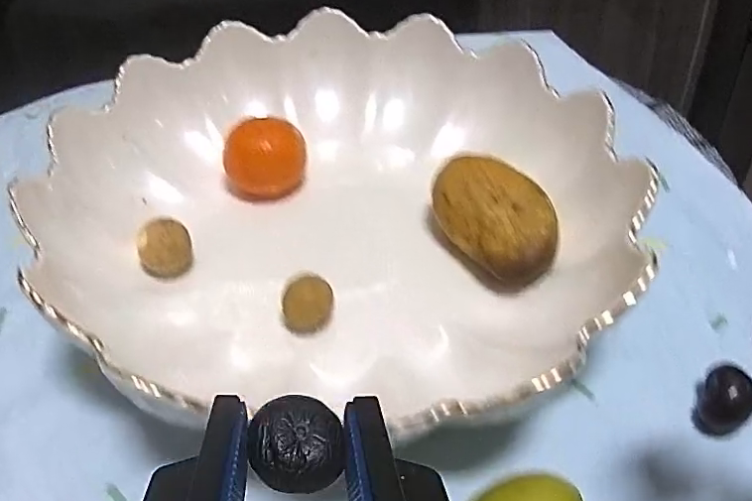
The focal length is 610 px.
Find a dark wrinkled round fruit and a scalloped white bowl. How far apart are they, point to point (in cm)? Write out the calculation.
Dark wrinkled round fruit: at (298, 444), depth: about 11.5 cm
Scalloped white bowl: at (501, 400), depth: about 16.4 cm
Difference in the image plane: about 5.9 cm
Depth difference = 16.4 - 11.5 = 4.9 cm
Straight-line distance = sqrt(difference in the image plane^2 + depth difference^2) = sqrt(5.9^2 + 4.9^2) = 7.7 cm
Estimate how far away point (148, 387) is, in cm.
16.7
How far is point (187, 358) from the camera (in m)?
0.243
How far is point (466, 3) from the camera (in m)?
0.547
